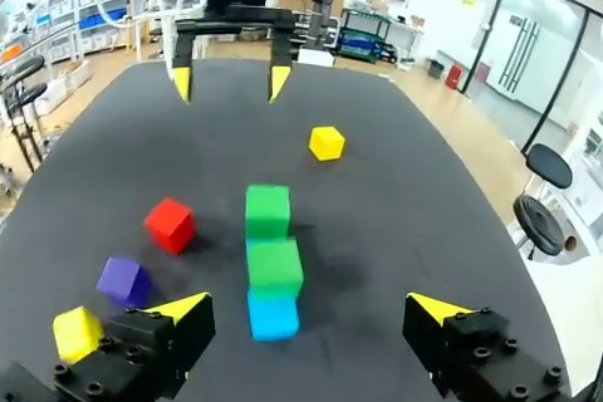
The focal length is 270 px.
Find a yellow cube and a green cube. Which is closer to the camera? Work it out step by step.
Yellow cube: pixel (328, 141), depth ~ 31.0 cm
Green cube: pixel (266, 201), depth ~ 18.5 cm
Comparison: 18.5 < 31.0
Closer: green cube
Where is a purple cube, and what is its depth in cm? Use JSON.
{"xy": [124, 283], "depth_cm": 14.3}
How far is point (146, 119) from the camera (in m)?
0.322
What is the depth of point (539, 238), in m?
0.754
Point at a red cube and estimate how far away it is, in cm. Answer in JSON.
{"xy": [168, 222], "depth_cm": 18.7}
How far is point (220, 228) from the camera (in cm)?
23.1
